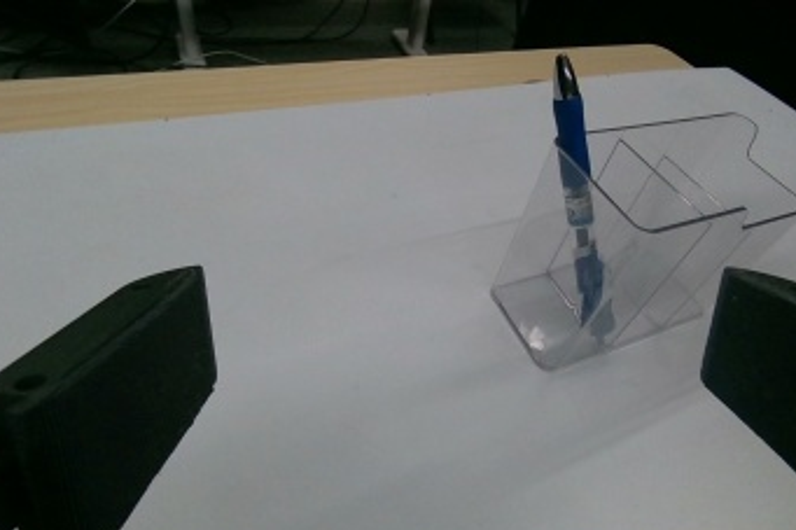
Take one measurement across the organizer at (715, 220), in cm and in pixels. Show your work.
Actual span: about 15.2 cm
Opposite edges: (495, 281), (772, 176)
Span in pixels = sqrt((772 - 495)^2 + (281 - 176)^2) = 296 px
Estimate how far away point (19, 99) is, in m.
0.359
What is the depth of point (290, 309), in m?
0.258
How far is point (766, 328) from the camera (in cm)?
8.0
